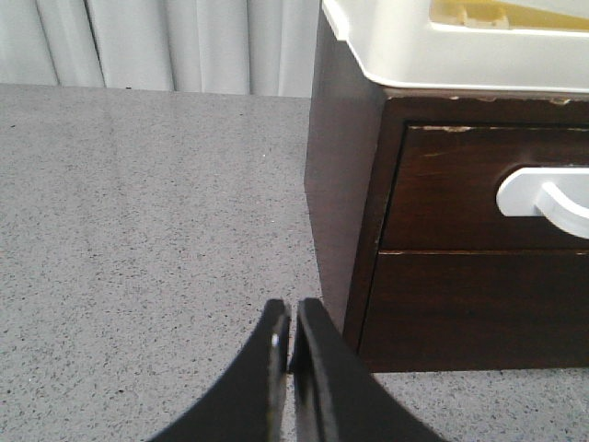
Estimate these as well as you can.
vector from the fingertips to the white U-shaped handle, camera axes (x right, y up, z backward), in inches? (5.2, 1.5, -4.6)
